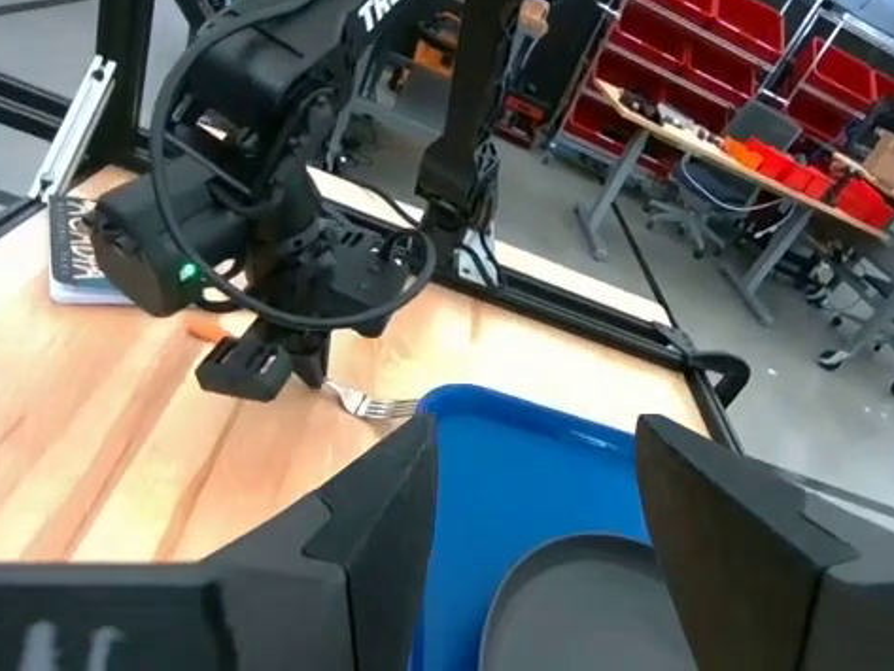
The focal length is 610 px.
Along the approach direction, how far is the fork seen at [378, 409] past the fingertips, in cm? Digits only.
35.3

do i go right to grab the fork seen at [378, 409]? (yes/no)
no

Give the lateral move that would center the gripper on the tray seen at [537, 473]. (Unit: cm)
right by 4.2

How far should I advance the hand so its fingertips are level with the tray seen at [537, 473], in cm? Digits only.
35.0

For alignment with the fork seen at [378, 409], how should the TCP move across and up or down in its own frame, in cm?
left by 9.0, down by 17.9

